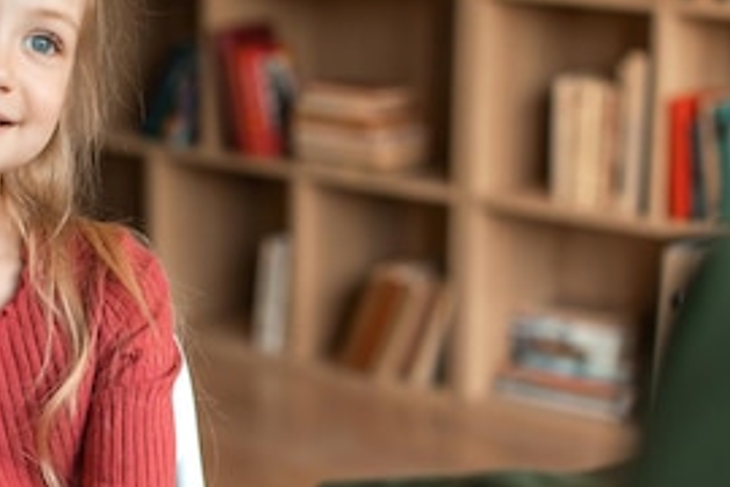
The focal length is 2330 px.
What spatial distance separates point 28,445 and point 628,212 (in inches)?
108

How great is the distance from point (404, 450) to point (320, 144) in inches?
30.9

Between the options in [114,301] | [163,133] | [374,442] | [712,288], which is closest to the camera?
[712,288]

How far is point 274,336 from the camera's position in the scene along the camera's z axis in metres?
4.78

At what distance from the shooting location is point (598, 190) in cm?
436

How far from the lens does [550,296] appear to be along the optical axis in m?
4.65

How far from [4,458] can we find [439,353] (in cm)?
297

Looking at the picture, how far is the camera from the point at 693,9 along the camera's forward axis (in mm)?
4155

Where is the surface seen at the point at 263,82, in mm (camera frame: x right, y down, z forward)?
(-205, -325, 4701)

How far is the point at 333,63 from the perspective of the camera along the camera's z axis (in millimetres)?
4921

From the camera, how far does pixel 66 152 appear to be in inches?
71.3

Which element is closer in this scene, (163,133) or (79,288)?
(79,288)

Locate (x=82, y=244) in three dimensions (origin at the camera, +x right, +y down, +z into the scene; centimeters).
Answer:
(-22, 0, 177)

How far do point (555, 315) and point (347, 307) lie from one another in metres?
0.51

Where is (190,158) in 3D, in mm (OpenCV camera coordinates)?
(-360, -177, 4807)

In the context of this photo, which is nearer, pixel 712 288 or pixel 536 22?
pixel 712 288

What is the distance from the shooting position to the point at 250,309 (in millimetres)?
5073

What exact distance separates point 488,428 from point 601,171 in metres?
0.52

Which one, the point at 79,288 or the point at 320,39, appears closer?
the point at 79,288

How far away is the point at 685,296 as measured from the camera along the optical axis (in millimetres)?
666

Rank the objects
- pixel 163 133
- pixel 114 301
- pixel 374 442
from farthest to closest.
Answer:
pixel 163 133 → pixel 374 442 → pixel 114 301

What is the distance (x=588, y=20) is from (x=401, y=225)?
61 cm

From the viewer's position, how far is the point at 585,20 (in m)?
4.56
